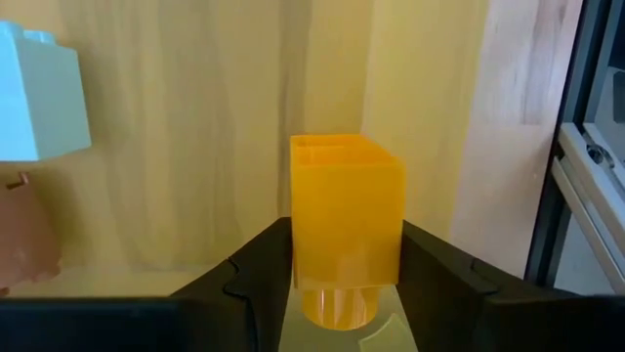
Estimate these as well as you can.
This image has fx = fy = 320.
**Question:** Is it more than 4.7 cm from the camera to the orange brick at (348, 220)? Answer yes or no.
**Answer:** Yes

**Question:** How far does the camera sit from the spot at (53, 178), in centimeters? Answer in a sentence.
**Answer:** The depth of the spot at (53, 178) is 13.2 cm.

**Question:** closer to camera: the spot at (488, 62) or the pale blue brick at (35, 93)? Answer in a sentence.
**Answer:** Between the spot at (488, 62) and the pale blue brick at (35, 93), the one closer to the camera is the pale blue brick at (35, 93).

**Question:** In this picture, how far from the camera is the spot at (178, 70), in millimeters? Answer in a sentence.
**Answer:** Looking through the camera, the spot at (178, 70) is about 130 mm away.

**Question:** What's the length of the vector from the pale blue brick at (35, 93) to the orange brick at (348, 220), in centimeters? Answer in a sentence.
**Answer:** The actual distance between the pale blue brick at (35, 93) and the orange brick at (348, 220) is close to 10.8 cm.

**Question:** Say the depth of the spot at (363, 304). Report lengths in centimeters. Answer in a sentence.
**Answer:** The spot at (363, 304) is at a depth of 9.5 cm.

